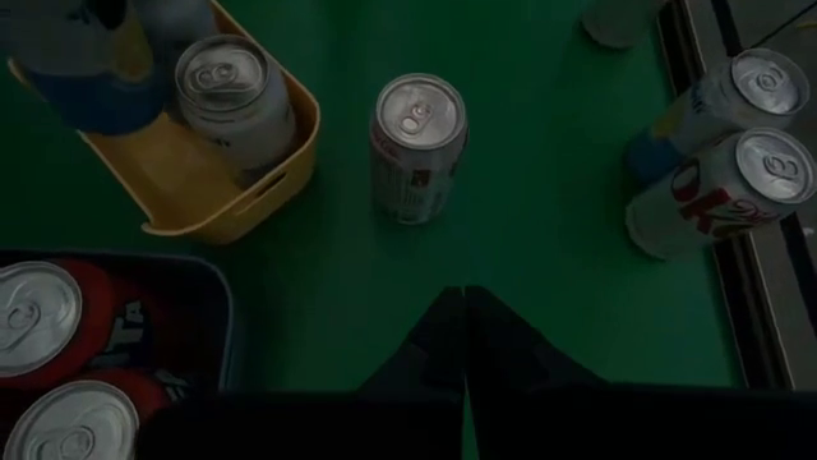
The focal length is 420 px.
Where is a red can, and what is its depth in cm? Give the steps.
Position in the image: (83, 321)
Edges: (86, 262), (86, 369)
Size in the image = 369 - 262 = 107 px
Actual size ≈ 5.7 cm
Distance from the camera = focal length · actual size / size in the image = 420 · 5.7 / 107 = 22.4 cm
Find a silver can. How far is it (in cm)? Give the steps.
Position in the image: (234, 97)
Edges: (216, 35), (253, 168)
Size in the image = √((253 - 216)² + (168 - 35)²) = 138 px
Actual size ≈ 8.8 cm
Distance from the camera = focal length · actual size / size in the image = 420 · 8.8 / 138 = 26.8 cm
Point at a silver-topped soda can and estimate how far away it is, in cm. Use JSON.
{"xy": [749, 95], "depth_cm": 29.2}
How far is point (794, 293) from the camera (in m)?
0.359
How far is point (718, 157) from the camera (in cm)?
28.4
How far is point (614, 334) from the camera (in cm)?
35.4
